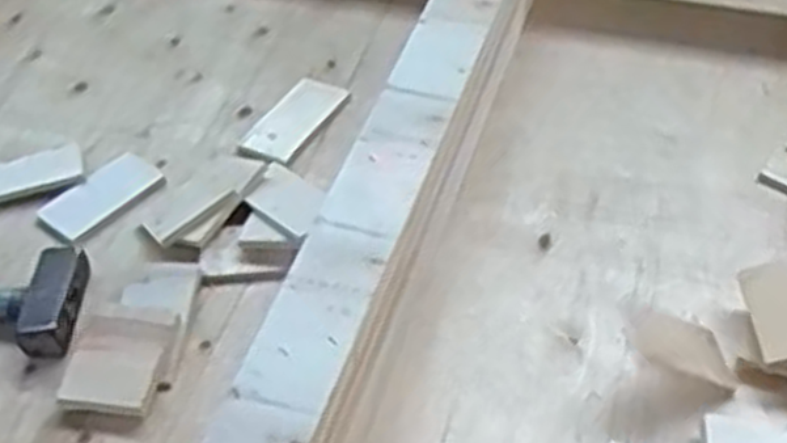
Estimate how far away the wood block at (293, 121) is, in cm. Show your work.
Endpoints: (326, 83), (257, 158)
Real size ≈ 11.2 cm
Size in the image = sqrt((326 - 257)^2 + (158 - 83)^2) = 102 px
Focal length ≈ 1030 px
Depth = focal length * real size / size in the image = 1030 * 11.2 / 102 = 113.1 cm
